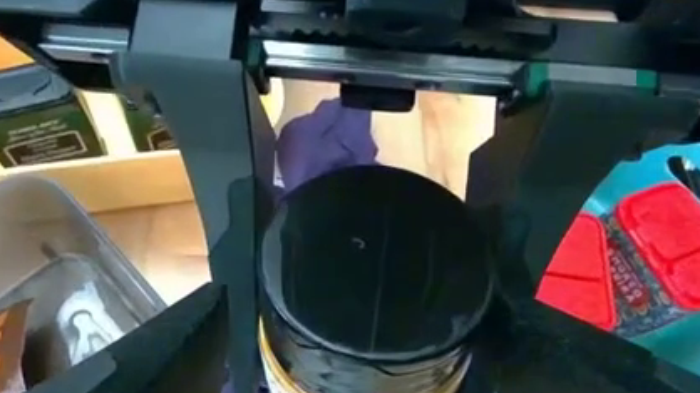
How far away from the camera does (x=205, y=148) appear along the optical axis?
0.380ft

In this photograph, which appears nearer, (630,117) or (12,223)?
(630,117)

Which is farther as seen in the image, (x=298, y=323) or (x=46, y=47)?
(x=46, y=47)

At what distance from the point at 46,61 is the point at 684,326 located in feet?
1.19

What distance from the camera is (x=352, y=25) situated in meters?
0.12

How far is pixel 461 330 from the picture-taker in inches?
3.74

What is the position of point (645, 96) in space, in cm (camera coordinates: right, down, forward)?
(5.5, -1.9, 10.7)

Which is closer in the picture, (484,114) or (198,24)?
(198,24)

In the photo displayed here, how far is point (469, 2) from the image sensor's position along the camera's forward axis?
0.12 m

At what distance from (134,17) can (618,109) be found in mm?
101

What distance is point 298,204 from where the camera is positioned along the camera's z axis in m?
0.11

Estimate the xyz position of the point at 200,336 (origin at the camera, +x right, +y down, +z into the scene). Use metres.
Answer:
(-0.023, 0.022, 0.082)

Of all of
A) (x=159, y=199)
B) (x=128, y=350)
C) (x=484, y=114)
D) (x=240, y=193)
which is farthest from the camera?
(x=484, y=114)

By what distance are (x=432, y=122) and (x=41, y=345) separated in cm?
30.9

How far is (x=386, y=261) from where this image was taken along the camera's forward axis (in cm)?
10.3

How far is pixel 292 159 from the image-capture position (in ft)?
1.12

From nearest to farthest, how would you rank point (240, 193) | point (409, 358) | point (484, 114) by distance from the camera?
point (409, 358) → point (240, 193) → point (484, 114)

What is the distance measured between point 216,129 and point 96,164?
19.1 cm

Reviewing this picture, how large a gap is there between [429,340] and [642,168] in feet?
1.08

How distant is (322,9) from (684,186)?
0.28m

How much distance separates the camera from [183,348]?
2.92 inches

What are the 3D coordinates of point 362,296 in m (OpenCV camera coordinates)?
(0.002, 0.018, 0.098)

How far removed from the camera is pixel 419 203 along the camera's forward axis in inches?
4.42
